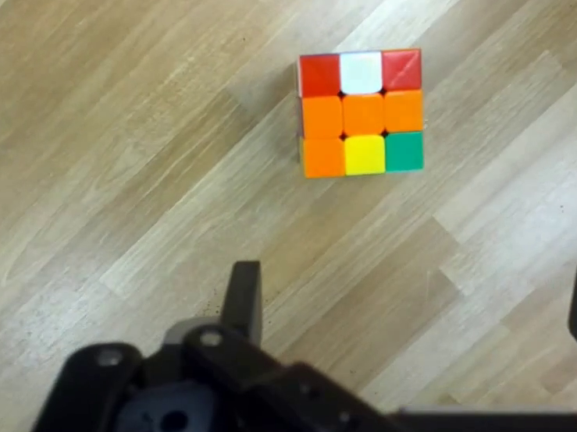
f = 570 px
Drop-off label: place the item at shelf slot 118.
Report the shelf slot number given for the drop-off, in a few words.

Shelf slot 118

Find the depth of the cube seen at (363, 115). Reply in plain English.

Close to 10.3 inches.

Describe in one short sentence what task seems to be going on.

A gripper seems to be positioned to pick up a puzzle cube from a wooden surface.

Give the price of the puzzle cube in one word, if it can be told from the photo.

Unknown

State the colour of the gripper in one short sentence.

The gripper is mostly black.

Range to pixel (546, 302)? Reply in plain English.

It's roughly 13.8 inches from the lens.

